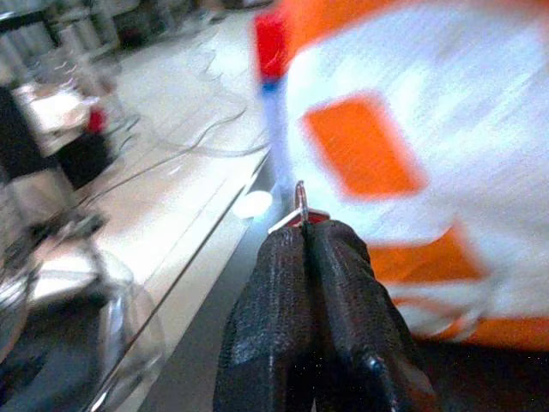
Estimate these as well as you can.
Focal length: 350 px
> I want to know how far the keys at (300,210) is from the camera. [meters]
Its depth is about 0.114 m.
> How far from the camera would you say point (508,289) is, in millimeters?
Point (508,289) sits about 166 mm away.
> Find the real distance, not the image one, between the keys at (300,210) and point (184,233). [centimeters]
Around 115.7 cm, point to point.
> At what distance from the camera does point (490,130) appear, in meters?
I'd estimate 0.133 m.
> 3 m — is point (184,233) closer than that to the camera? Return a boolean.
True
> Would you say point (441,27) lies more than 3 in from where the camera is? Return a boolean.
True
